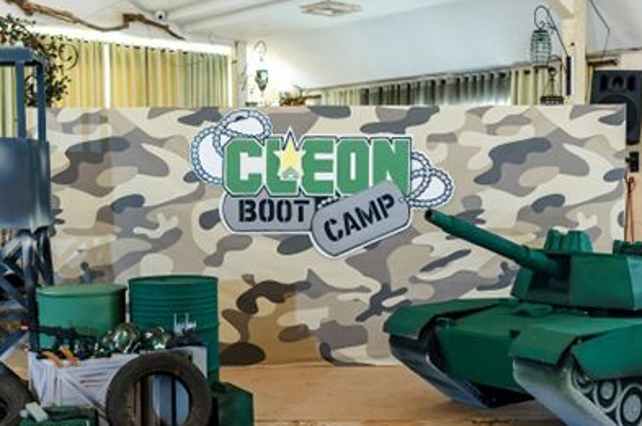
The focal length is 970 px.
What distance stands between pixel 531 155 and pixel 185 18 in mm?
4882

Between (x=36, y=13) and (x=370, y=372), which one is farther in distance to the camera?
(x=36, y=13)

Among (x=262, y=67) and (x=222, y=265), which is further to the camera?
(x=262, y=67)

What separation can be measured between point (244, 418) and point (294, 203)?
208cm

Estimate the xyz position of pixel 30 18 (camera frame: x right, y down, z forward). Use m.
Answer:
(-2.75, -1.83, 9.28)

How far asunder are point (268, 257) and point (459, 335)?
1875mm

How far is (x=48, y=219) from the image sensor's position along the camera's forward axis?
18.2ft

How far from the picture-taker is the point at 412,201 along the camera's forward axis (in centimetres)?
663

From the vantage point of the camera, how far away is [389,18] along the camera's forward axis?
9835mm

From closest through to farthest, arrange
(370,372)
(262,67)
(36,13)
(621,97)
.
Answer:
(370,372) → (621,97) → (36,13) → (262,67)

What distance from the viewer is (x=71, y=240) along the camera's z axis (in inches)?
252

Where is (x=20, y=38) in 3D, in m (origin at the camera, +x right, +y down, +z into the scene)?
(-2.61, -1.51, 8.51)

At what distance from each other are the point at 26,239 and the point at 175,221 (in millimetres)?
1321

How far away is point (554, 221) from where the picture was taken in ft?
22.1

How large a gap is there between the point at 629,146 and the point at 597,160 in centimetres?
138

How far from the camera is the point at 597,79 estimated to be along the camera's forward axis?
7.83 meters

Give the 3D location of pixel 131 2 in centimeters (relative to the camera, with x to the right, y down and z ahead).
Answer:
(-193, -215, 1003)

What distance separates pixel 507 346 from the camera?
4759 mm

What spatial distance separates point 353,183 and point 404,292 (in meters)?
0.82

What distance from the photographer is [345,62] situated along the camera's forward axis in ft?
36.0

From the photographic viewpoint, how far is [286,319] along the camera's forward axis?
6558 mm

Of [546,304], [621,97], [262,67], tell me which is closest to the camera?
[546,304]

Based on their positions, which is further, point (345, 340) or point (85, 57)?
point (85, 57)
